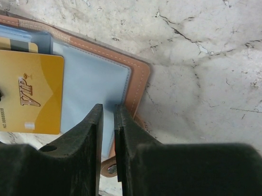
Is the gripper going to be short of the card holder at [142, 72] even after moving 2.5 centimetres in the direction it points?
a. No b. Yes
a
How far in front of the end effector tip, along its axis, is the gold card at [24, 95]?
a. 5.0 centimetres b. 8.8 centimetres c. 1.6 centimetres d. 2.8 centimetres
c
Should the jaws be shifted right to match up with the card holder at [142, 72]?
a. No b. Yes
b
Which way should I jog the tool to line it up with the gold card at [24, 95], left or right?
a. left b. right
a
